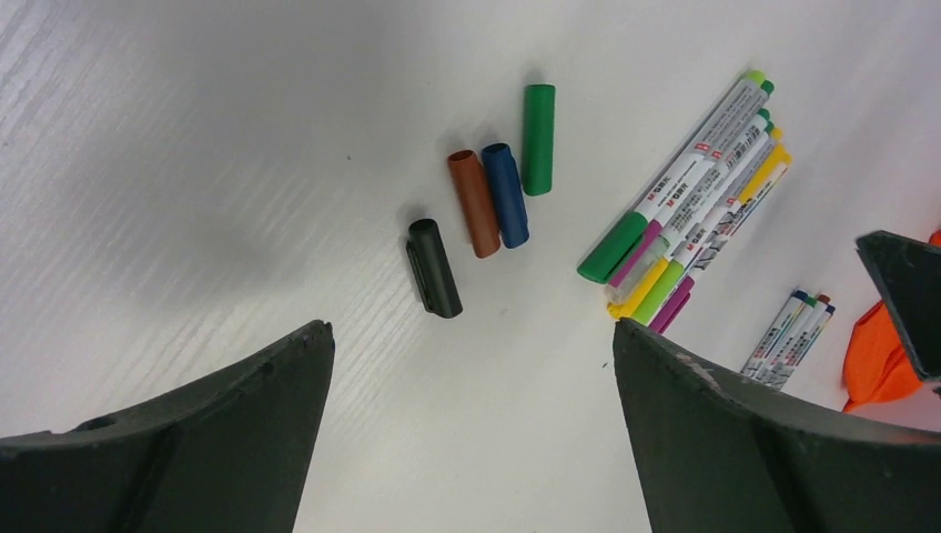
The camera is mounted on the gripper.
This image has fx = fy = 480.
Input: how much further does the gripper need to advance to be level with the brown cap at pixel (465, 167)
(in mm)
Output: about 58 mm
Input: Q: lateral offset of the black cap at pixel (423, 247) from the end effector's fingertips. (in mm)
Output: left 18 mm
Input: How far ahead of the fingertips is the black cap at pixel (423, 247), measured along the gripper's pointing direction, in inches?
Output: about 1.5 in
